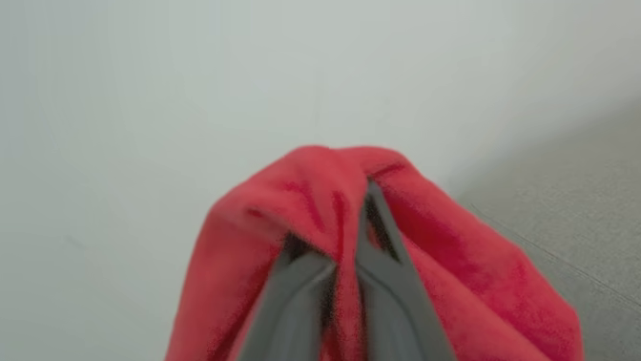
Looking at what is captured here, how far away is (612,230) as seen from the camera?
502mm

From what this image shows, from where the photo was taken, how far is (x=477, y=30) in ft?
2.292

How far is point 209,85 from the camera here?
0.529m

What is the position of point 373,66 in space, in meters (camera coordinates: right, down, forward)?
(0.073, -0.157, 0.630)

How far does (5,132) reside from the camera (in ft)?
1.461

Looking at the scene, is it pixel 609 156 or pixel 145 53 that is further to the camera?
pixel 609 156

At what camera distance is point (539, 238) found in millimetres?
534

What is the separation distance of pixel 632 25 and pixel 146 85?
938 millimetres

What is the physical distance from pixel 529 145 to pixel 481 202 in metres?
0.337

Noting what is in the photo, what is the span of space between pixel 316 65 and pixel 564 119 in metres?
0.579

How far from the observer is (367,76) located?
63.2cm

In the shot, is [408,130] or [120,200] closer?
[120,200]

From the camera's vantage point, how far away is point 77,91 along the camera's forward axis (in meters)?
0.464

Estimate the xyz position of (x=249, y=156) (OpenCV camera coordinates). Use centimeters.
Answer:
(-8.9, -3.1, 58.8)

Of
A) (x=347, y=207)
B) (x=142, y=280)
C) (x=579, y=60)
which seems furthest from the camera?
(x=579, y=60)

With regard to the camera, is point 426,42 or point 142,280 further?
point 426,42

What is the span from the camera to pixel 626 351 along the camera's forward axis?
43.9 centimetres

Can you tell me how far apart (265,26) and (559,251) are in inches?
16.57

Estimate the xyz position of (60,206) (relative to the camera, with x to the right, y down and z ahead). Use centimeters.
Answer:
(-27.8, 2.8, 49.9)

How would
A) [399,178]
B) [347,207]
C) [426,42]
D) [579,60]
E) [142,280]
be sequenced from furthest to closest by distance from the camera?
[579,60]
[426,42]
[142,280]
[399,178]
[347,207]

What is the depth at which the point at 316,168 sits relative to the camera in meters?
0.099

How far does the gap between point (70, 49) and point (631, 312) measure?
1.982ft

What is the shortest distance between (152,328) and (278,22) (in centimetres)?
42.2
